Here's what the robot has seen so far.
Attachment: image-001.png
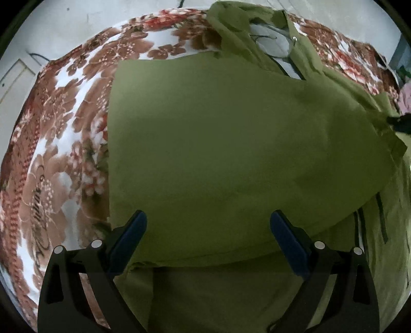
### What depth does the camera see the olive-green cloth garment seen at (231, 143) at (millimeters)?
164 mm.

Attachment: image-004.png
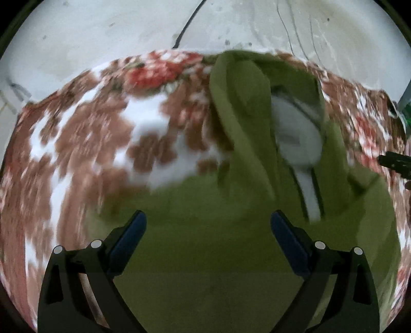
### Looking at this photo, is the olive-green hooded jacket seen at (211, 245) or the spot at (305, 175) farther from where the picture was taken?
The spot at (305, 175).

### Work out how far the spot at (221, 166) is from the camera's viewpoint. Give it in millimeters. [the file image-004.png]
235 mm.

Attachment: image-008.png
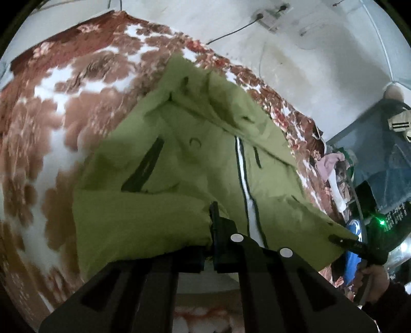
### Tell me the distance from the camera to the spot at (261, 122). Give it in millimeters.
565 mm.

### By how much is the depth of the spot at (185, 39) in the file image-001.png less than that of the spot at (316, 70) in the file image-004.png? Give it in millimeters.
48 mm.

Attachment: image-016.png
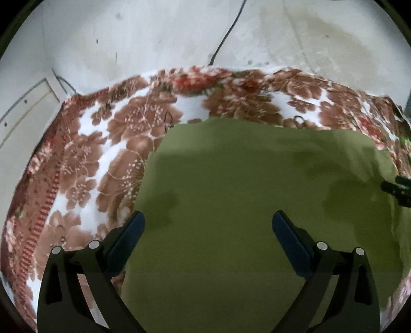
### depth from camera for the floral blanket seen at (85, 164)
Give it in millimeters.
284 mm.

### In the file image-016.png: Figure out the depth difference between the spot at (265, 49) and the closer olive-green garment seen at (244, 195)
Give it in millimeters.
219 mm.

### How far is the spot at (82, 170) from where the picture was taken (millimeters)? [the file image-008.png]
186 mm.

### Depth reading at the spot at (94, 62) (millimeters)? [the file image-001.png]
269 mm.

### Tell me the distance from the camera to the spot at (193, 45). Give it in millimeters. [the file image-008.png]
666 mm.

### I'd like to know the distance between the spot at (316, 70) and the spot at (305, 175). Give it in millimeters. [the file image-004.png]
368 mm.

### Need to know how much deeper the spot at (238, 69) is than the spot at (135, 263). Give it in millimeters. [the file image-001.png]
106 mm.

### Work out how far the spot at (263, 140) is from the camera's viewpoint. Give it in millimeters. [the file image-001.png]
169 mm.

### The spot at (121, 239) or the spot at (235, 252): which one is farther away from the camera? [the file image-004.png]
The spot at (235, 252).

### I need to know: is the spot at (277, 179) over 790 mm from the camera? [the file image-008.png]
No.

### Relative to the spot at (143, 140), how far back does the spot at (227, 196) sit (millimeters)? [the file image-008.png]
63 mm.

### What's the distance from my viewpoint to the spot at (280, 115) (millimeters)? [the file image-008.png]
888 mm.

